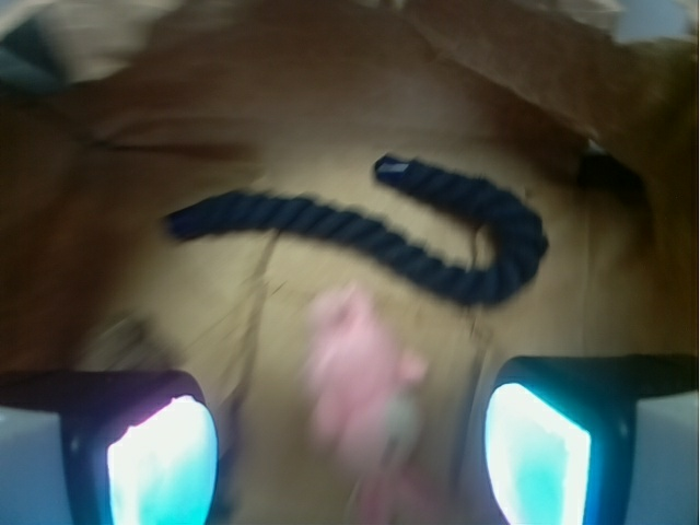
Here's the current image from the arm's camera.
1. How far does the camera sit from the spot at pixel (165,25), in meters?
0.092 m
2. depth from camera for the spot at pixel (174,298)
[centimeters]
16.9 cm
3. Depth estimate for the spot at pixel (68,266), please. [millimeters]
165 mm
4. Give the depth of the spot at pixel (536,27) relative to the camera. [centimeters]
10.1 cm
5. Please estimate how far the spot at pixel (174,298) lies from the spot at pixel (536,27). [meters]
0.175 m
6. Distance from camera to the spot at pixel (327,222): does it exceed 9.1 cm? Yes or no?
yes
